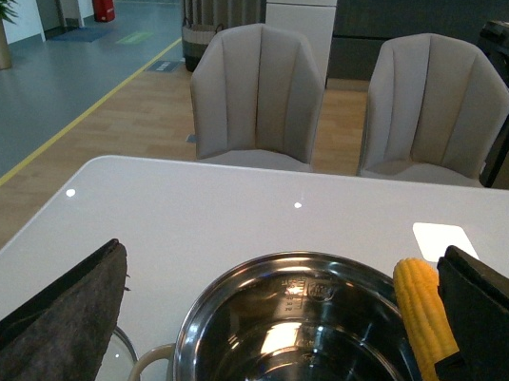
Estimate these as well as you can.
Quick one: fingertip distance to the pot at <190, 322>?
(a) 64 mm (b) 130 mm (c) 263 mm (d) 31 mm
(c) 263 mm

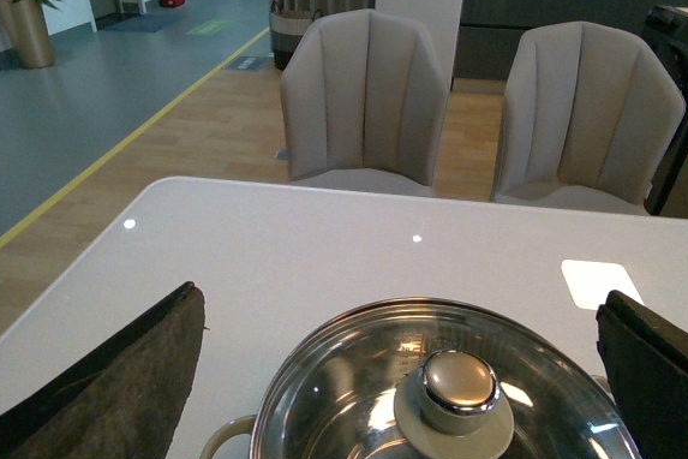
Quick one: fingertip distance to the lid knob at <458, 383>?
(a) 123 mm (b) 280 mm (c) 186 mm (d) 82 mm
(c) 186 mm

